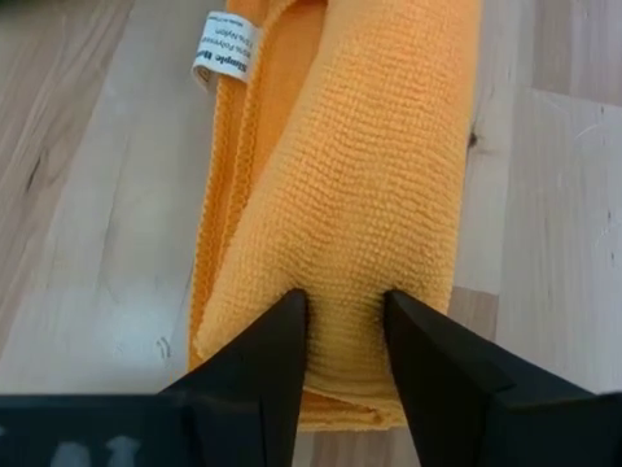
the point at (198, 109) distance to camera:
12.2 centimeters
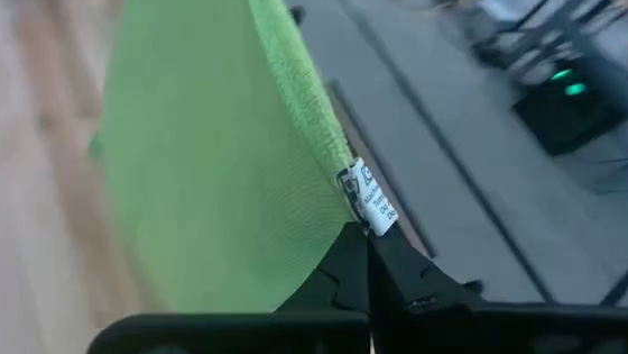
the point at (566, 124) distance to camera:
245.5 centimeters
